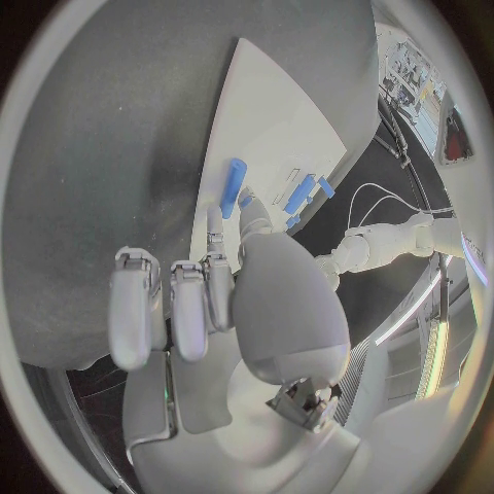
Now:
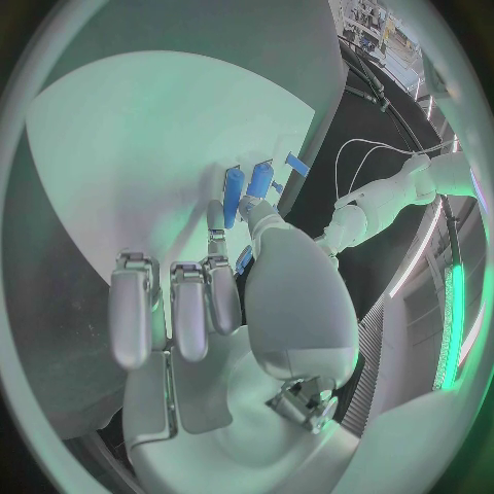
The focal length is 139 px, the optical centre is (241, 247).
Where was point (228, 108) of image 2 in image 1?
[307, 130]
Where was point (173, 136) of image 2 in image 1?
[283, 131]
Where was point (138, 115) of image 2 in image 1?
[278, 109]
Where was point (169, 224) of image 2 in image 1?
[252, 183]
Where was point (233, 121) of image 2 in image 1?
[305, 139]
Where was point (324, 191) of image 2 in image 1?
[336, 221]
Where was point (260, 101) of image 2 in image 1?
[321, 132]
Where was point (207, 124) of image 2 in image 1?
[296, 134]
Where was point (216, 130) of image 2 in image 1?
[298, 140]
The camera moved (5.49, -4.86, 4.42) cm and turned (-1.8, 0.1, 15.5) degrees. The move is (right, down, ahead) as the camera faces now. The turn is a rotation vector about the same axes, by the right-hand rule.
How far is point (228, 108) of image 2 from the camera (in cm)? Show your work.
In image 1: (307, 130)
Lens distortion: too large to triangulate
Depth ≈ 8.6 cm
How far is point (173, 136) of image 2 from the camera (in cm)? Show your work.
In image 1: (283, 131)
Lens distortion: too large to triangulate
Depth ≈ 6.7 cm
